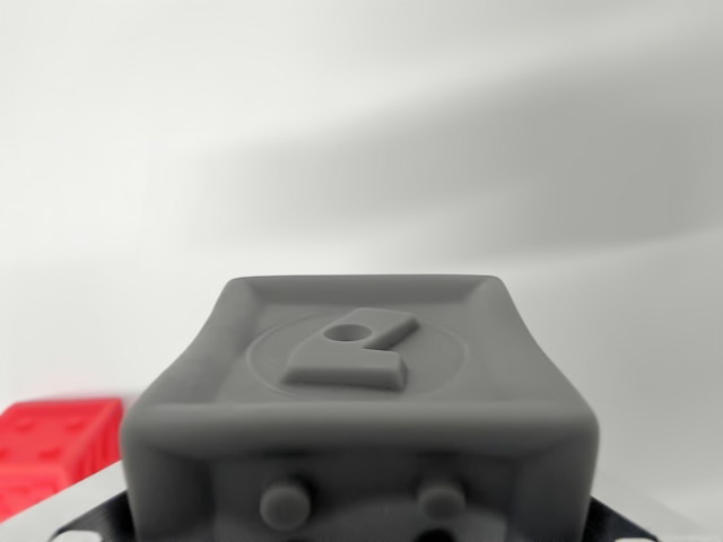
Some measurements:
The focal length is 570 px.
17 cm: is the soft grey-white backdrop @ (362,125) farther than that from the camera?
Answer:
yes
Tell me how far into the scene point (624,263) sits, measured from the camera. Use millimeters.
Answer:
260 mm
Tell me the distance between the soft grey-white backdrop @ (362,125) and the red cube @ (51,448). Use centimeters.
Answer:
19.0 cm
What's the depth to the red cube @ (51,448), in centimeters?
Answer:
24.4 cm
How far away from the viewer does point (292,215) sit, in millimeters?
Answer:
253 mm
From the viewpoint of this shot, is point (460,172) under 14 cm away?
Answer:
no
